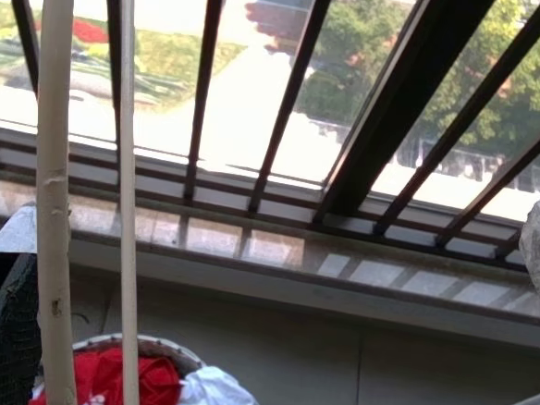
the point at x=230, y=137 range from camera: 1.046 m.
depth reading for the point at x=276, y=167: 1.141 m.
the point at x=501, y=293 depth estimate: 1.220 m.
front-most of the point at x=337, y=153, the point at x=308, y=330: The point at x=337, y=153.
